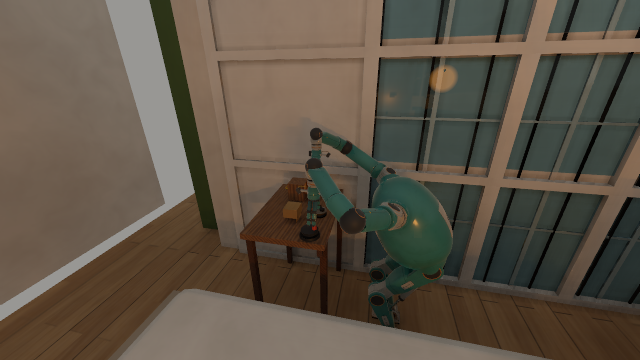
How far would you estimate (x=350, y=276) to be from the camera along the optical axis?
7.219 feet

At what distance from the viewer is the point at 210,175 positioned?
7.447ft

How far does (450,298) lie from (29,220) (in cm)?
348.5

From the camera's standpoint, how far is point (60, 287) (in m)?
2.13

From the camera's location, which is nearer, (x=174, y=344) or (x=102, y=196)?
(x=174, y=344)

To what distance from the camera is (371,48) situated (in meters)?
1.54

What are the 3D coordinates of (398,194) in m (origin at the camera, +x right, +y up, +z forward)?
(0.384, -0.071, 1.234)

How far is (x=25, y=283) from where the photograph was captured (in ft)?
6.89

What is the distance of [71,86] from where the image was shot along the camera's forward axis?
7.548ft

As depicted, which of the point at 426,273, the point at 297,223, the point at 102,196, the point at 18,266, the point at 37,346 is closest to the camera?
the point at 426,273

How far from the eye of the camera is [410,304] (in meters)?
1.93

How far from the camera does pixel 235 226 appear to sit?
237.8 cm

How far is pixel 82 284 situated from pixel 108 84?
6.363ft

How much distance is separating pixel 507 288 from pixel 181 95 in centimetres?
319.7

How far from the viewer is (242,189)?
2219 millimetres

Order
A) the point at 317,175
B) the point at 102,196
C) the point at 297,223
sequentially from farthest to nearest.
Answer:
the point at 102,196
the point at 297,223
the point at 317,175

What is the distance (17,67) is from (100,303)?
1.94m

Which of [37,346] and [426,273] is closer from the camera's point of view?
[426,273]

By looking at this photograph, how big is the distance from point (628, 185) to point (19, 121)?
427.7cm

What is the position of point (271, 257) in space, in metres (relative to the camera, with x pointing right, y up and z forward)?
(-0.467, -0.746, 2.431)

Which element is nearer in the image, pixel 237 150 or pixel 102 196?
pixel 237 150

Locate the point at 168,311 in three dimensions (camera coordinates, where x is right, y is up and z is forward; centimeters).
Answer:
(-68.1, -59.1, 113.5)

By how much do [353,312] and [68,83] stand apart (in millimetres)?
3152
